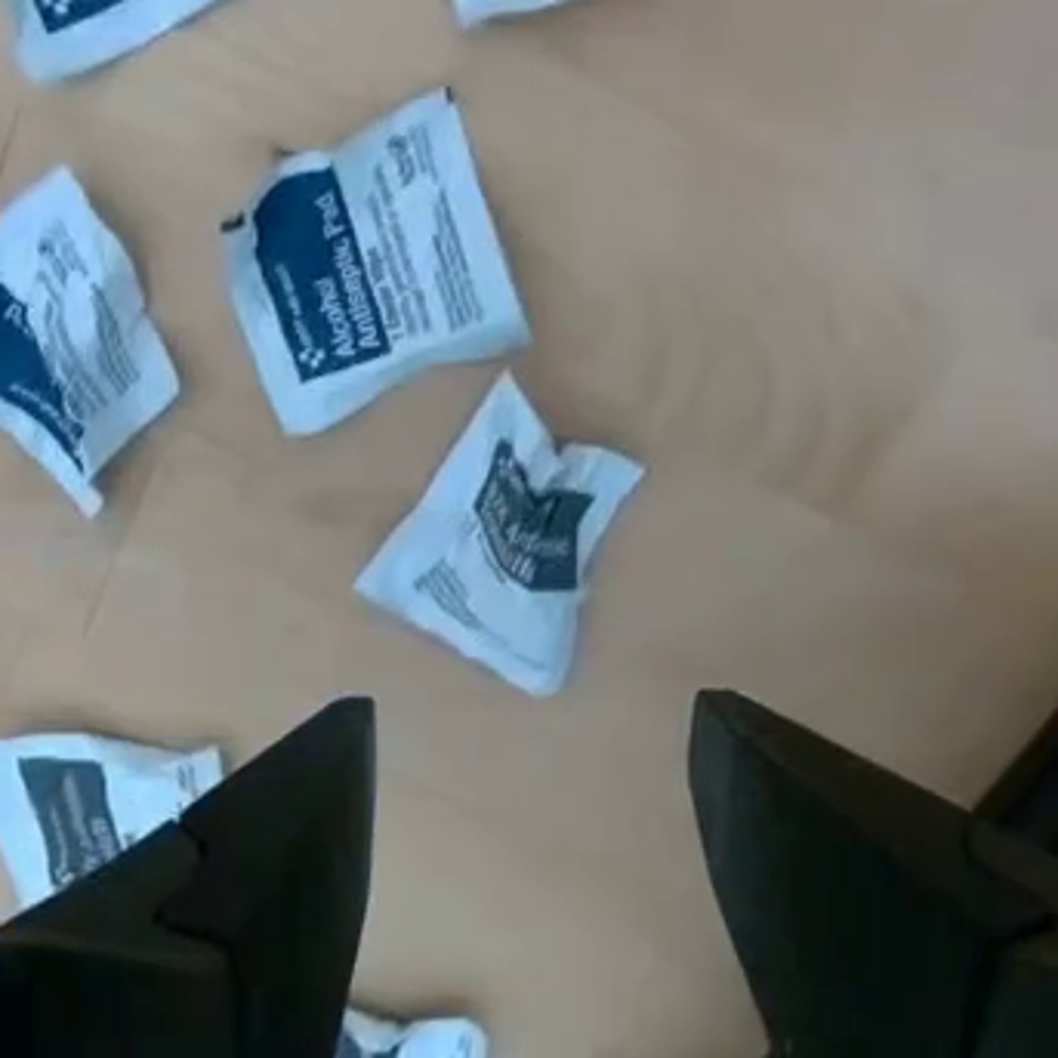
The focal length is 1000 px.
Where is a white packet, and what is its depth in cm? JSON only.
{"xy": [362, 251], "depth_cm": 17.7}
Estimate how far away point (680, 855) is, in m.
0.23
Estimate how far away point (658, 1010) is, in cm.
24.5
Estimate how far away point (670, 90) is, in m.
0.17
